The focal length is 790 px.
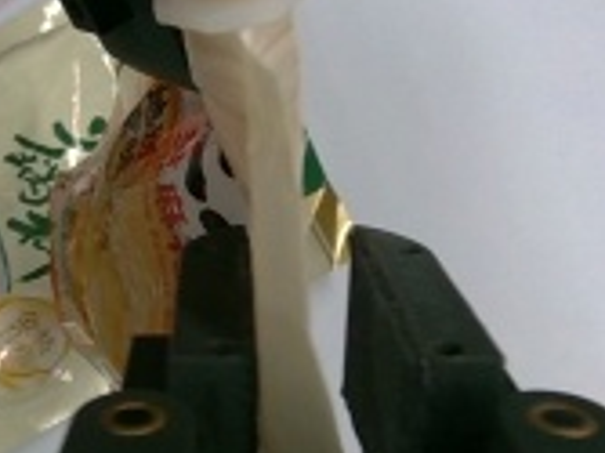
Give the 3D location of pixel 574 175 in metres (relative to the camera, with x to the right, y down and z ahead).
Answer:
(0.117, -0.022, 0.354)

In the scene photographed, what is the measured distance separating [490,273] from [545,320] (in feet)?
0.102

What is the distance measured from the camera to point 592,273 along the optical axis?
13.61 inches

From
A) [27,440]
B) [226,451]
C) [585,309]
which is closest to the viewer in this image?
[226,451]

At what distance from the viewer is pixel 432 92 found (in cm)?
33.2

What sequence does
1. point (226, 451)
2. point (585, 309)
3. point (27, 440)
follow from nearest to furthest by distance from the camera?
point (226, 451)
point (27, 440)
point (585, 309)

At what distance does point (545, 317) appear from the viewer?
33.0cm

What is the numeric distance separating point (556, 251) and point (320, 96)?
121 millimetres

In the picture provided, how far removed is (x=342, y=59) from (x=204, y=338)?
253 mm

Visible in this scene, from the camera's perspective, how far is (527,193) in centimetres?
34.0

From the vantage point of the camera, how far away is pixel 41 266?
23.9 centimetres

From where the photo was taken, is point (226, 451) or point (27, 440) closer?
point (226, 451)

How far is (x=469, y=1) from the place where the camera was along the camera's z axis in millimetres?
351

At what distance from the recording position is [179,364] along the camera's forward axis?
0.073m

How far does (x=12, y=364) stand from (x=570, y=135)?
25.4 cm

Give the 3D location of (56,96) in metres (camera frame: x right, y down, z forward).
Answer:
(-0.082, -0.043, 0.255)

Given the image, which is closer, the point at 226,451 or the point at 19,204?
the point at 226,451

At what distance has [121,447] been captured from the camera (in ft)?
0.201

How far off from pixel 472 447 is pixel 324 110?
24.1cm

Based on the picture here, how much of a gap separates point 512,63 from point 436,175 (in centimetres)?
7.0

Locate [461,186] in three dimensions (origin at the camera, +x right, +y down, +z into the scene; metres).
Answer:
(0.064, -0.016, 0.327)

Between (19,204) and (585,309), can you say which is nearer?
(19,204)

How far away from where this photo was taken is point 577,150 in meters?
0.358
